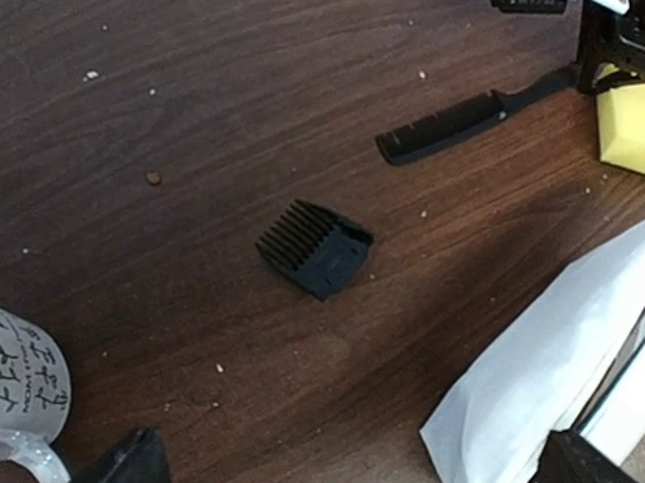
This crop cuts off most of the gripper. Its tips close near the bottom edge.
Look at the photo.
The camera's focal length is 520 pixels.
Is the black comb at x=316, y=247 within a radius of 40 centimetres around the gripper fingertips?
=> Yes.
Could you estimate how far the yellow sponge block is from the fingertips of the gripper? Roughly is fine. Don't use digits.
=> Thirty-five centimetres.
